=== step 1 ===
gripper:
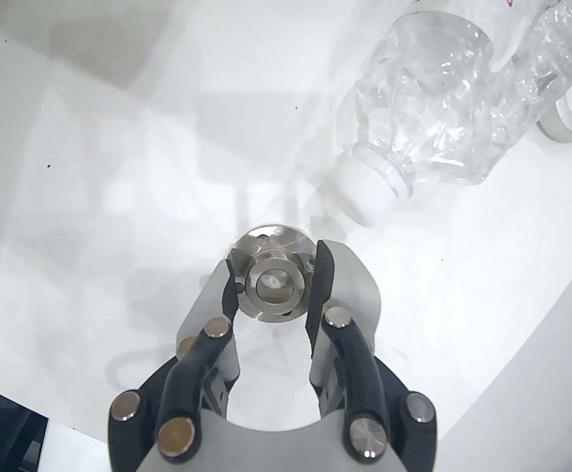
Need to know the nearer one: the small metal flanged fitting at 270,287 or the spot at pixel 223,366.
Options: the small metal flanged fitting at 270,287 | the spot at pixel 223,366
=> the spot at pixel 223,366
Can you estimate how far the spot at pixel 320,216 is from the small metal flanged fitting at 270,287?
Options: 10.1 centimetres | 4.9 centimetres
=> 4.9 centimetres
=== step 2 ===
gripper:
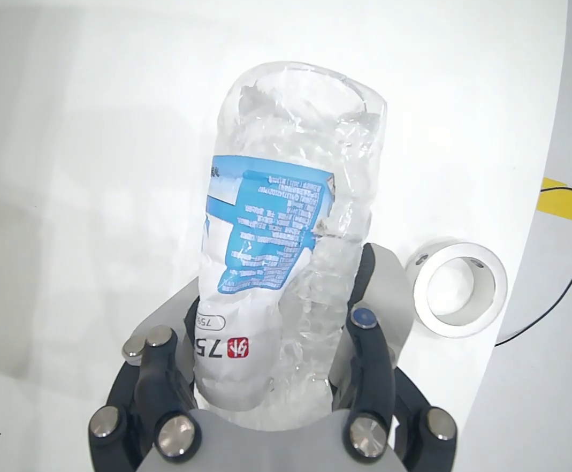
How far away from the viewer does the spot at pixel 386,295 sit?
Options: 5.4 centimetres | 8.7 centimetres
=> 8.7 centimetres
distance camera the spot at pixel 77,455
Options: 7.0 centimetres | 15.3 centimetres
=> 15.3 centimetres
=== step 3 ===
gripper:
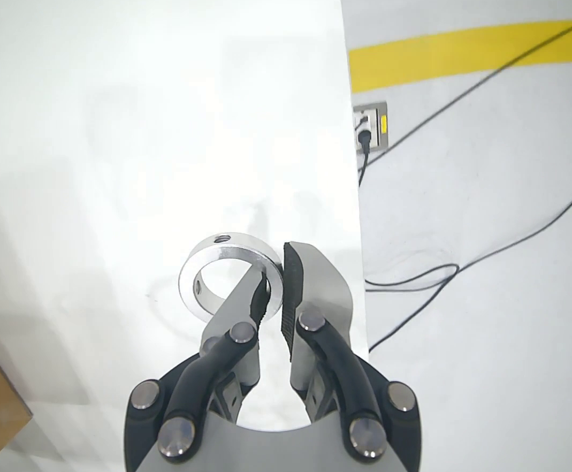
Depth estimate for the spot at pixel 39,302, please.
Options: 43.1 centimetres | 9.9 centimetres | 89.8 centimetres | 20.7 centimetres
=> 20.7 centimetres
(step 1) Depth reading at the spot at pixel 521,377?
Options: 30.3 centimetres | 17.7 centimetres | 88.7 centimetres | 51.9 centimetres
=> 88.7 centimetres
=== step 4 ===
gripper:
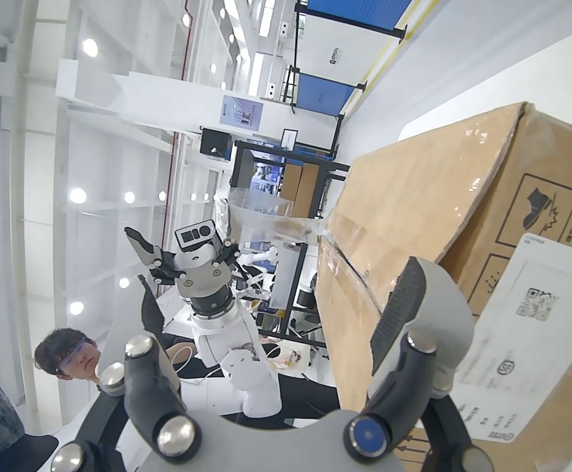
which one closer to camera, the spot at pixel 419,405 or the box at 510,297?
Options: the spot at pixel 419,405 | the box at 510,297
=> the spot at pixel 419,405
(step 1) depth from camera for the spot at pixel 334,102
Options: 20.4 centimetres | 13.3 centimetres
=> 13.3 centimetres
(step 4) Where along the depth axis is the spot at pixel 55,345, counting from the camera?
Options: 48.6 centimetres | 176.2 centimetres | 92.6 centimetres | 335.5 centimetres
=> 92.6 centimetres
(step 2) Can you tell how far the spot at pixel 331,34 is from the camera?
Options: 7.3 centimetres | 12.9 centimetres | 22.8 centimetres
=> 12.9 centimetres
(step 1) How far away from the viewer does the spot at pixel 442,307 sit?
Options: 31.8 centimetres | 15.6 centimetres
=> 15.6 centimetres
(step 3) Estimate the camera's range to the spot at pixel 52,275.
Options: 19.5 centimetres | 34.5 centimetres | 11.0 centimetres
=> 19.5 centimetres
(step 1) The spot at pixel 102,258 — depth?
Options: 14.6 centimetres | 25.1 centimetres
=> 14.6 centimetres
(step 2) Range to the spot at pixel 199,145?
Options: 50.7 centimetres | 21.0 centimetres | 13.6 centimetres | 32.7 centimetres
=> 13.6 centimetres
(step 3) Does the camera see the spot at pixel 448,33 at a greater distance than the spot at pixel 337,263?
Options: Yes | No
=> Yes
